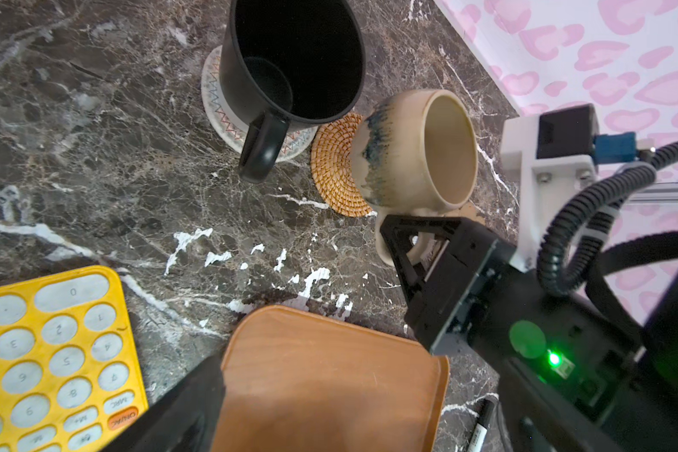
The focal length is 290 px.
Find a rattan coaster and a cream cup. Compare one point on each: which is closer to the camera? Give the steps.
Rattan coaster: at (336, 170), depth ≈ 30.8 cm
Cream cup: at (415, 152), depth ≈ 20.1 cm
Comparison: 20.1 < 30.8
Answer: cream cup
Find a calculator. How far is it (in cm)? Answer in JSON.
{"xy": [37, 353], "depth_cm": 17.5}
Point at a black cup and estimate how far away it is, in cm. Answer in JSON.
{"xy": [290, 42], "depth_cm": 23.2}
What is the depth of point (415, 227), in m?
0.211
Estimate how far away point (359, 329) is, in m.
0.319
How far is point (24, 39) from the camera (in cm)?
18.1
